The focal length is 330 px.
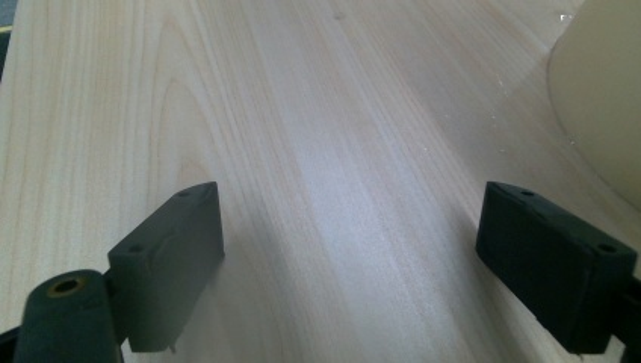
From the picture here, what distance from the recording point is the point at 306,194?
112 millimetres

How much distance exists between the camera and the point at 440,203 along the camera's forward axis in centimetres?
11.0

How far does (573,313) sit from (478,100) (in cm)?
9.3

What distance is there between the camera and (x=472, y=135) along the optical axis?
123 millimetres

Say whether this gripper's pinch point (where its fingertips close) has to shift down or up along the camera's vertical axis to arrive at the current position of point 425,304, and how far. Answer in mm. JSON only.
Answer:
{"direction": "down", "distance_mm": 27}

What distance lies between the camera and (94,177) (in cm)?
11.5

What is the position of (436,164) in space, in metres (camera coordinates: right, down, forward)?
(0.042, -0.006, 0.117)

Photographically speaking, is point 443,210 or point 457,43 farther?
point 457,43

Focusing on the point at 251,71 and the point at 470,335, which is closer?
the point at 470,335

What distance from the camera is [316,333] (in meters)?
0.091

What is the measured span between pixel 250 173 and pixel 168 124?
0.133 feet

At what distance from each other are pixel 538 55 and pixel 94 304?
178 millimetres

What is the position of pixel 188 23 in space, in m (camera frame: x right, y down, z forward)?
(-0.063, -0.076, 0.156)

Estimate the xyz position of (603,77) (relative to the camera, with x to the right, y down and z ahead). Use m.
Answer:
(0.093, -0.034, 0.106)

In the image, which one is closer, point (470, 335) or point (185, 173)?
point (470, 335)

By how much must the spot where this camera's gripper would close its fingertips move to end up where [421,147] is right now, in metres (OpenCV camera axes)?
(0.028, -0.021, 0.008)

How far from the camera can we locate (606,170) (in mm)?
111

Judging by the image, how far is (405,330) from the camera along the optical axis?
91mm

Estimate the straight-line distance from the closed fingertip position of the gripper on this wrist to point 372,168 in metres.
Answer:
0.017

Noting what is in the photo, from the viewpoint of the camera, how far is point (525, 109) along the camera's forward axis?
0.424ft

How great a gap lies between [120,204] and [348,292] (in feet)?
0.265

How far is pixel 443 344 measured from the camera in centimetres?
8.9

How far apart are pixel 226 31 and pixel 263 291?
0.397ft

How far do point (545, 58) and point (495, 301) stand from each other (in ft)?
0.370

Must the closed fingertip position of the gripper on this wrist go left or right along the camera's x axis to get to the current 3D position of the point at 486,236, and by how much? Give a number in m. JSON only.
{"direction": "right", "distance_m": 0.036}

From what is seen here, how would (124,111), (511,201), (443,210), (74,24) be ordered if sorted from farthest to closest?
(74,24) → (124,111) → (443,210) → (511,201)

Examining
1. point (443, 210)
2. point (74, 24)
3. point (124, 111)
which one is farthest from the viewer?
point (74, 24)
